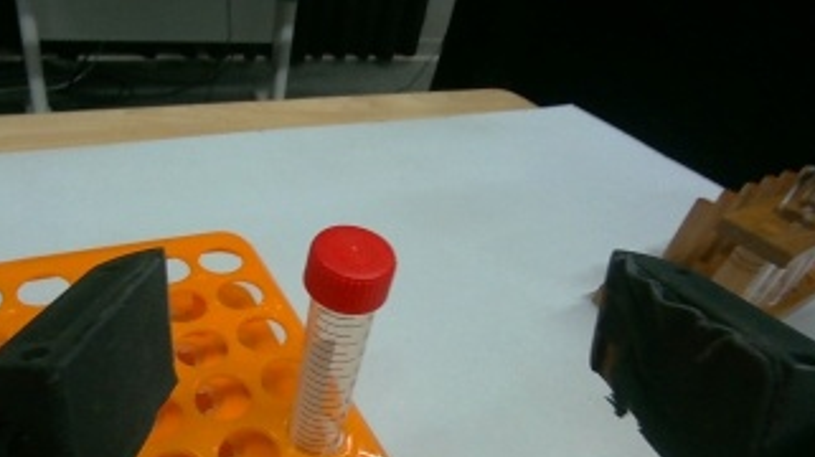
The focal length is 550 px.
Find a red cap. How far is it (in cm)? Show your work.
Position in the image: (349, 272)
Edge pixels: (335, 311), (363, 229)
Size in the image = sqrt((363 - 335)^2 + (311 - 229)^2) = 87 px
True size ≈ 2.1 cm
Distance from the camera = focal length * true size / size in the image = 550 * 2.1 / 87 = 13.3 cm
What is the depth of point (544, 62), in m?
1.26
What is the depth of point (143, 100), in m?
1.84
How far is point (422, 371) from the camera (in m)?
0.27
